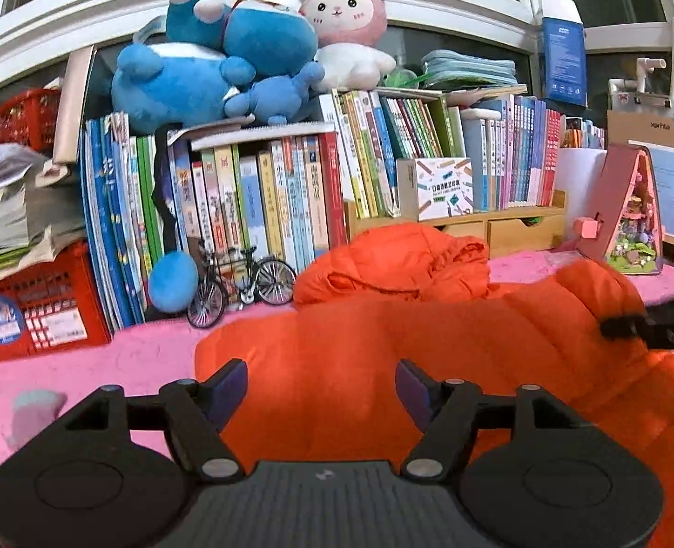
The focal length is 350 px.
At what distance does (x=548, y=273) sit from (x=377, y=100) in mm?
403

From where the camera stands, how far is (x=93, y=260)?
358 millimetres

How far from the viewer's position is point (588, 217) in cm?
54.7

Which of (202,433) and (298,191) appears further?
(298,191)

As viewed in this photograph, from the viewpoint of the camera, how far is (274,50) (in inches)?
15.88

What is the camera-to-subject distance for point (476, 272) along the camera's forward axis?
388 millimetres

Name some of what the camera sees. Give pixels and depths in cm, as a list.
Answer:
- bookshelf (278, 200): 48.1 cm
- pink tabletop (68, 363): 33.1 cm

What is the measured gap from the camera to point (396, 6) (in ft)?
1.864

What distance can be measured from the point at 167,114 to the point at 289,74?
183 millimetres

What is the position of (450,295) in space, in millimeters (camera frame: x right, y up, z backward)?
(125, -23, -368)

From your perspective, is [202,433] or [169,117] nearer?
[202,433]

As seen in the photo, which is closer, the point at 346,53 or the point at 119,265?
the point at 119,265

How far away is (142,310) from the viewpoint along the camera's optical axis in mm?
410

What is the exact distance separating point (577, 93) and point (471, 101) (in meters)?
0.289

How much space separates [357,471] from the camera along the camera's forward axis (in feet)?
0.196

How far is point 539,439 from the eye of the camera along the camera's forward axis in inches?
2.43

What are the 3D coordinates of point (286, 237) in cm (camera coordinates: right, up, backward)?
(-7.4, 5.3, -50.0)

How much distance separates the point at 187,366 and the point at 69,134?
1.048 ft
